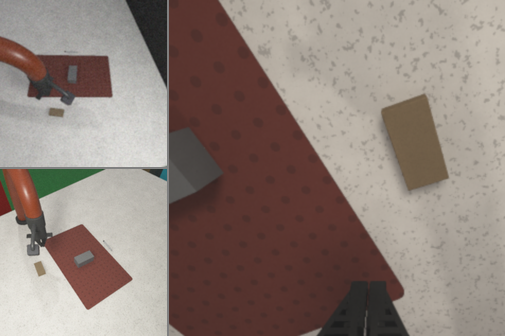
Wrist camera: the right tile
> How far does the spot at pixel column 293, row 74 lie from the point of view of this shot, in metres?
0.235 metres.
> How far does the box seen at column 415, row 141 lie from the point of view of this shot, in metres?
0.212 metres.
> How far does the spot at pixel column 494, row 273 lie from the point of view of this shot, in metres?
0.265 metres.
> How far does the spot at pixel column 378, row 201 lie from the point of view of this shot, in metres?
0.260 metres.
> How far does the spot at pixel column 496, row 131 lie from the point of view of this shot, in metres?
0.216 metres.
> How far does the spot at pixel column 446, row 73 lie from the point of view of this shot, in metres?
0.210 metres.
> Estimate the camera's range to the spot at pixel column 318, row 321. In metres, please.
0.327 metres.
